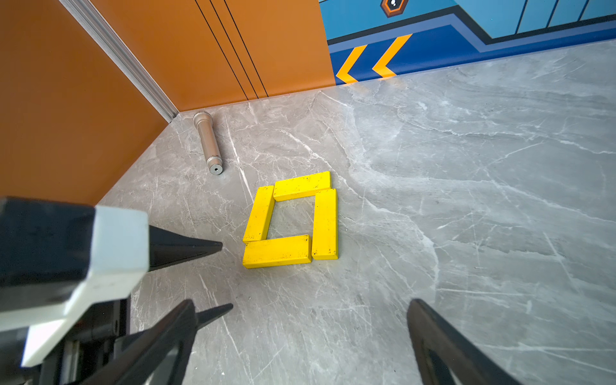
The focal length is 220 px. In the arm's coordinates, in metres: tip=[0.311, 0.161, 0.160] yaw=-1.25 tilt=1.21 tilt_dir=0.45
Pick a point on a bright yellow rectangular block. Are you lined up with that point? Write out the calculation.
Bright yellow rectangular block: at (298, 187)
Going straight down, the gripper lands at: (356, 354)
Gap right in the picture ≈ -0.054 m
Gap up in the picture ≈ 0.193 m
Picture right, in the arm's axes = (cos(yaw), sin(yaw)) = (cos(-1.25), sin(-1.25)) = (0.315, -0.949)
Picture up, in the arm's axes = (-sin(yaw), cos(yaw)) = (0.949, 0.315)
Move = gap right · picture right + gap up · picture up = -0.054 · (0.315, -0.949) + 0.193 · (0.949, 0.315) = (0.166, 0.112) m
New position = tip + move = (0.311, 0.161) + (0.166, 0.112) = (0.477, 0.273) m
Length of the move = √(0.166² + 0.112²) = 0.200 m
Lined up (within 0.02 m)? 0.200 ≥ 0.02, so no
